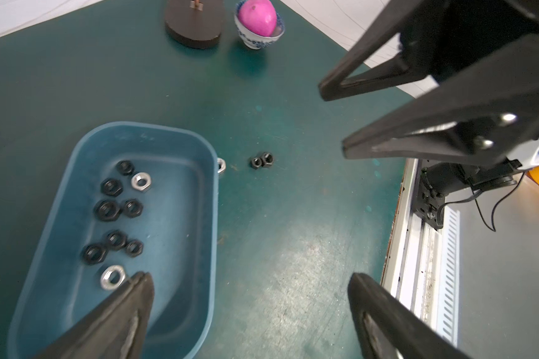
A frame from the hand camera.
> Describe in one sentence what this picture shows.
A robot's dark gripper fingers reach over a green tabletop holding a blue tray of black and silver nuts, with a few more nuts beside it and a small patterned bowl holding a pink object at the back.
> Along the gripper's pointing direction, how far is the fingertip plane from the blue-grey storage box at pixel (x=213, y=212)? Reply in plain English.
About 137 millimetres along the axis.
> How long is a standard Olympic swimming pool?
50 metres
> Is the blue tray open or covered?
Open
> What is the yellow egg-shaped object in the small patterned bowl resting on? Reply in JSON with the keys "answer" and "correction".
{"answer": "It rests in the bowl, which stands on the green tabletop", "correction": "The object is pink, not yellow"}
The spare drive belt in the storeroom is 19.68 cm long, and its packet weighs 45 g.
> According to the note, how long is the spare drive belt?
19.68 cm
